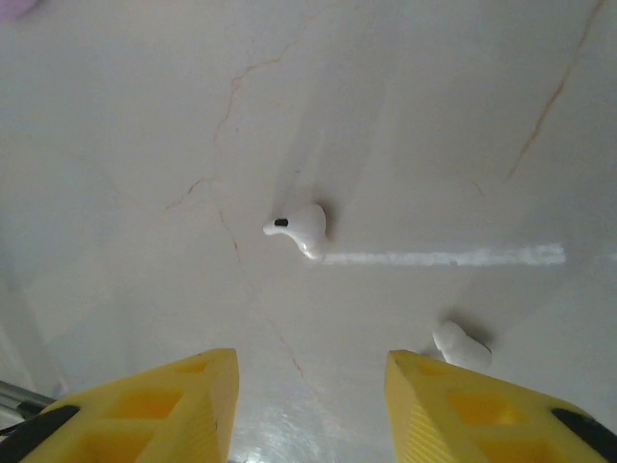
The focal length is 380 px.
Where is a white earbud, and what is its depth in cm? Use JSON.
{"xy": [303, 226], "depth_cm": 14.6}
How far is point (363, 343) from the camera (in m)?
0.177
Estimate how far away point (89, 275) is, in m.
0.269
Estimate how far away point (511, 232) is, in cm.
12.4
